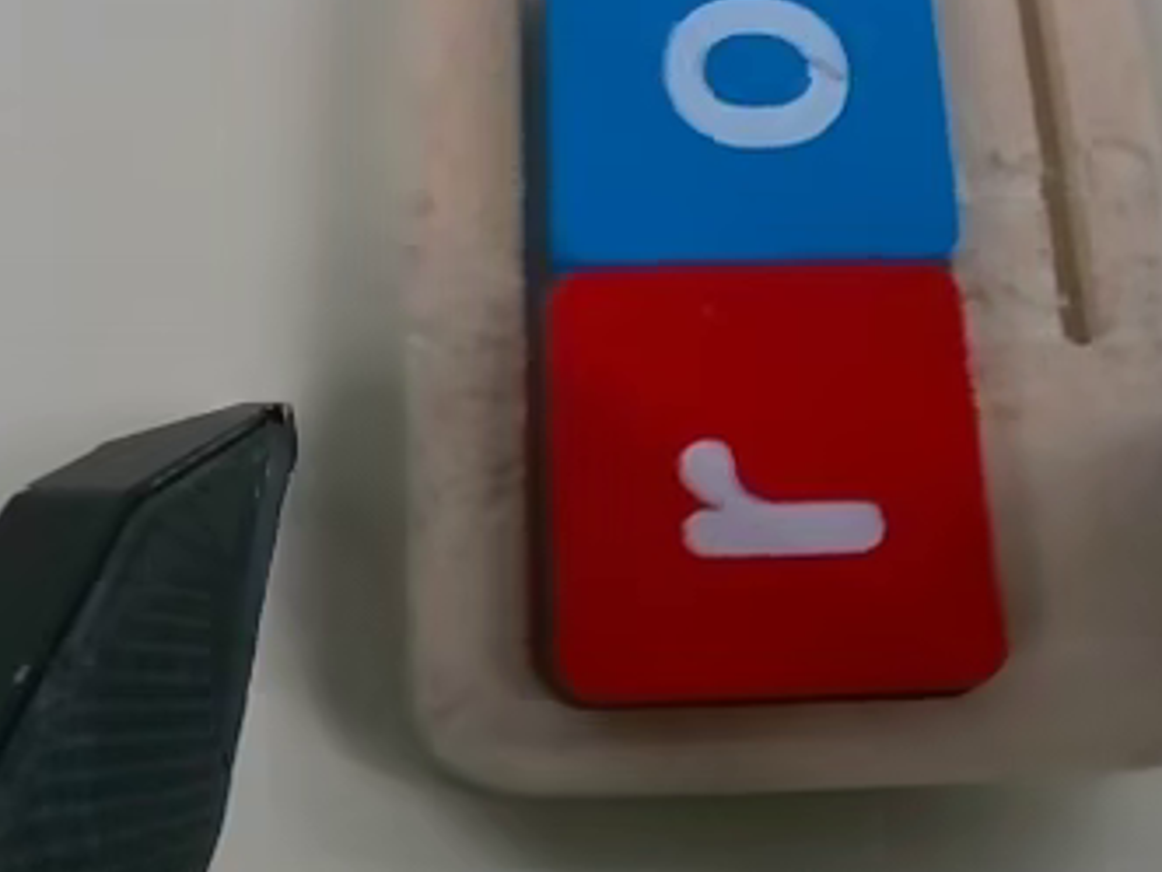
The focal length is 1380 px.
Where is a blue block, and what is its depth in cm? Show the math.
Location: (740, 75)
Opposite edges: (546, 89), (938, 80)
Apparent size = √((938 − 546)² + (89 − 80)²) = 392 px
Actual size ≈ 3.0 cm
Depth = focal length × actual size / apparent size = 1380 × 3.0 / 392 = 10.6 cm
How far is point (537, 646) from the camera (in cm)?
9.8
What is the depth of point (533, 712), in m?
0.10
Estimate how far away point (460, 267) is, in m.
0.11
